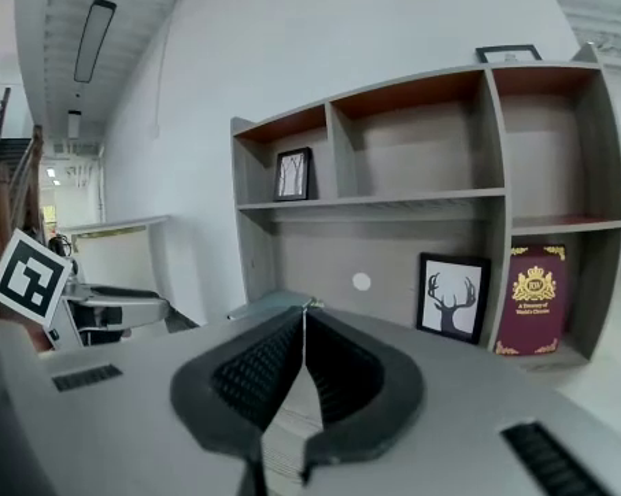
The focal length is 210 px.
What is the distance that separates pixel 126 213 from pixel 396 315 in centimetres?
253.6

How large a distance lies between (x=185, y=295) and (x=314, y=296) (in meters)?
0.953

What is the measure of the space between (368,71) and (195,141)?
83.9 centimetres

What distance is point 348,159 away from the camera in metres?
0.445

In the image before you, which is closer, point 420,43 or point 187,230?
point 420,43

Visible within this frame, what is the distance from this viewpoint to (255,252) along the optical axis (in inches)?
25.00

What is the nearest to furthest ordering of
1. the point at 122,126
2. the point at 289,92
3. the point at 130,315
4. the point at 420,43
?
the point at 130,315 → the point at 420,43 → the point at 289,92 → the point at 122,126

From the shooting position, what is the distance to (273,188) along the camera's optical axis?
2.114 feet

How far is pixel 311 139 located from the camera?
0.535 m

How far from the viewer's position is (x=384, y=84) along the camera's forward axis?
0.292m

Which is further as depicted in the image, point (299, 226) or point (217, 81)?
point (217, 81)

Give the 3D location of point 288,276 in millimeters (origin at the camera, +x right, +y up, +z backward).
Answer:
(-72, -94, -690)

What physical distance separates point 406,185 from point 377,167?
82 millimetres

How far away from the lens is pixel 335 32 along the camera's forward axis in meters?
0.398

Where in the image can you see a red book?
(547, 302)

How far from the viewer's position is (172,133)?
95.6 centimetres

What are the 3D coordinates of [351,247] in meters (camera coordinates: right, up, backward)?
(0.110, 0.001, -0.552)

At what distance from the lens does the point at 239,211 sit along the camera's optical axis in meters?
0.568
